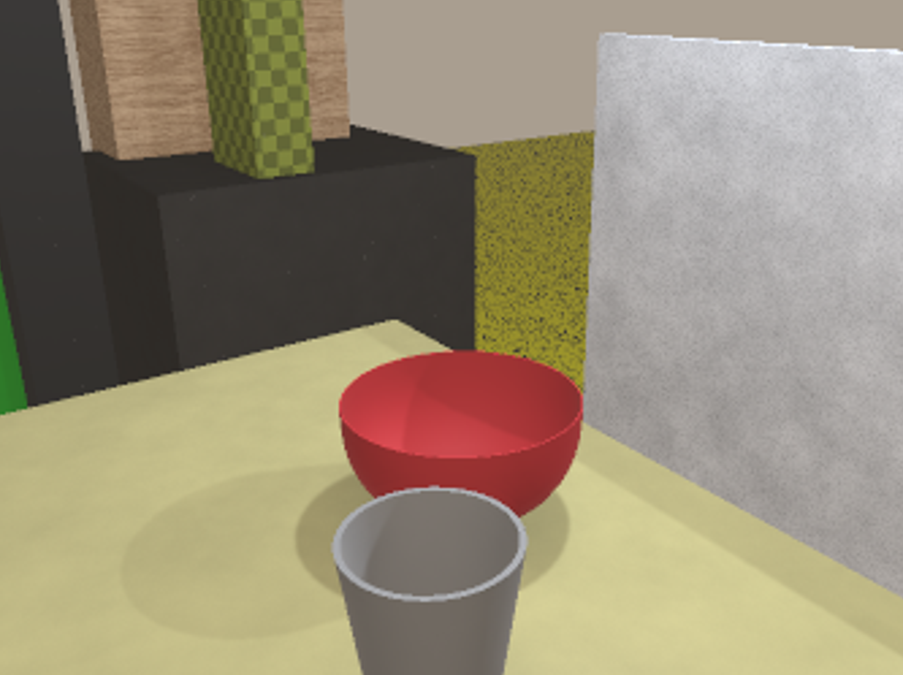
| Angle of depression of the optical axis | 22 deg |
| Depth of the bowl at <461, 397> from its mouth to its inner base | 7.0 cm |
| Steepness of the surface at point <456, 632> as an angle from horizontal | 82 deg |
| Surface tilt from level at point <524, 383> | 84 deg |
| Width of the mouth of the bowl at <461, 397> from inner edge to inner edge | 14.4 cm |
